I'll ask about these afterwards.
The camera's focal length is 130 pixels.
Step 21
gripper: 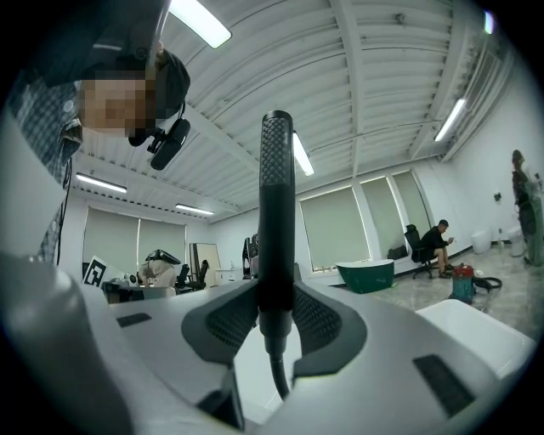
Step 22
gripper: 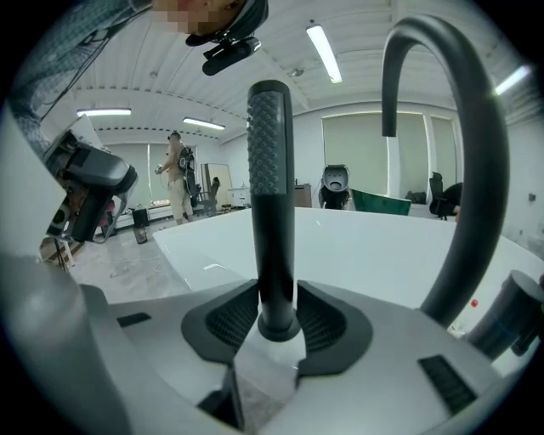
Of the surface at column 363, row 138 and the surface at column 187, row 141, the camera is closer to the surface at column 363, row 138.
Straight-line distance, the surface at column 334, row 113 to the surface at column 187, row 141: 5.0 m.
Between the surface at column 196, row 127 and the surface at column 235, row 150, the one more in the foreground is the surface at column 196, row 127.
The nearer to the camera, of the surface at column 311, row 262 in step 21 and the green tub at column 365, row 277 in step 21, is the green tub at column 365, row 277 in step 21.
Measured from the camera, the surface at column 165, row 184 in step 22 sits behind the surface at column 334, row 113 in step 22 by 1.1 m.
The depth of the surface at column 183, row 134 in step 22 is 3.7 m.
